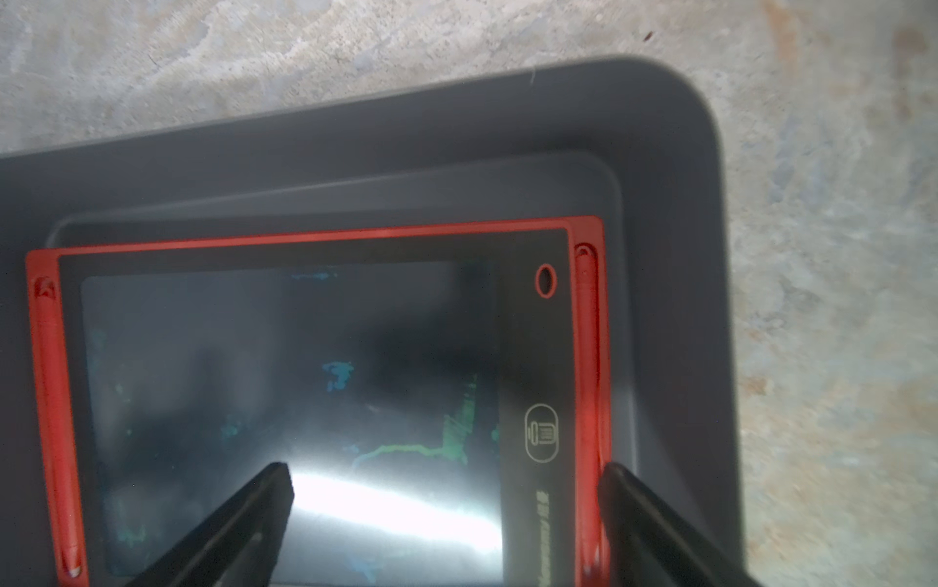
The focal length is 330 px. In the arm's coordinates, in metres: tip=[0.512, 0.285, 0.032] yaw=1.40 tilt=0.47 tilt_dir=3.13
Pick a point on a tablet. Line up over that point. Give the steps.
Tablet: pixel (395, 359)
Where the gripper would land: (454, 449)
Gap right in the image ≈ -0.022 m
Gap up in the image ≈ 0.029 m
Image right, in the arm's axes = (cos(yaw), sin(yaw)) = (cos(1.40), sin(1.40)) = (0.170, 0.985)
Image up, in the arm's axes = (-sin(yaw), cos(yaw)) = (-0.985, 0.170)
Move = gap right × image right + gap up × image up = -0.022 × (0.170, 0.985) + 0.029 × (-0.985, 0.170) = (-0.032, -0.017) m
Target = tip + move = (0.512, 0.285) + (-0.032, -0.017) = (0.480, 0.268) m
Length of the move = √((-0.032)² + (-0.017)²) = 0.036 m
Already lined up (within 0.02 m)? 0.036 ≥ 0.02, so no
